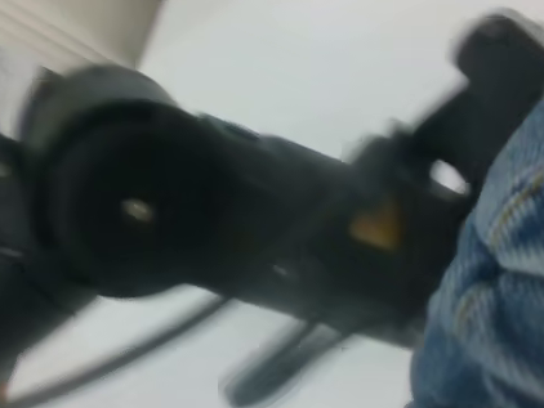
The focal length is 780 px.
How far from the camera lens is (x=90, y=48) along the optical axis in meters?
0.848

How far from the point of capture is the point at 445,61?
501 millimetres

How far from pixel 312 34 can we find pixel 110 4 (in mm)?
312

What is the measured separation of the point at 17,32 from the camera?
0.813 m

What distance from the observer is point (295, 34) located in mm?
640

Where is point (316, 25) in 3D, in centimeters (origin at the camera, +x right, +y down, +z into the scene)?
(3.4, -13.8, 62.3)

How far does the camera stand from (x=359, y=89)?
0.555 m

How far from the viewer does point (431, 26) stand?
52.4 centimetres

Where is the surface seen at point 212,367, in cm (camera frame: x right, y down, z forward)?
(-4.5, 12.3, 58.2)

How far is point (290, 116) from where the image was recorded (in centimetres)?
60.7

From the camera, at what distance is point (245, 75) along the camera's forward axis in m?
0.681

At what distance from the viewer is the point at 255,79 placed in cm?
66.5

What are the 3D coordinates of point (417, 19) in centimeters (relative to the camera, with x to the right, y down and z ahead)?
(9.4, -12.1, 53.6)
